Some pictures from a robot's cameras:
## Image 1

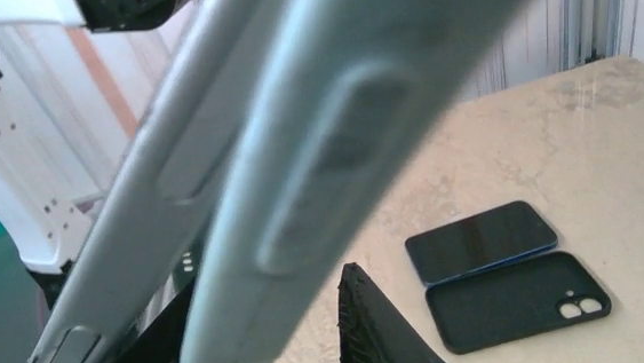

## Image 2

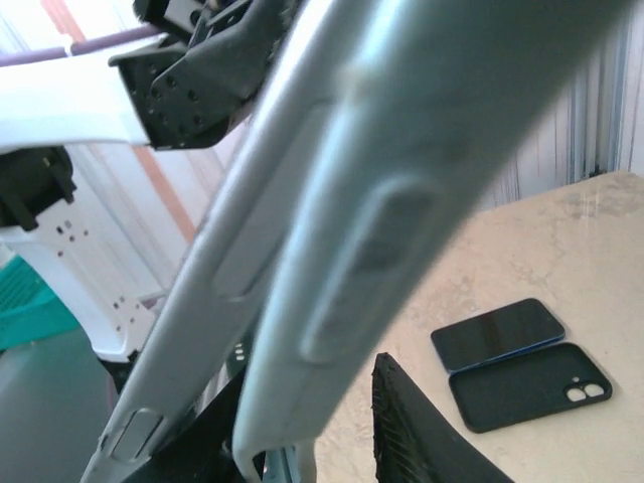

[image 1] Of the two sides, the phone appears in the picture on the right.
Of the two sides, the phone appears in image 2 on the right.
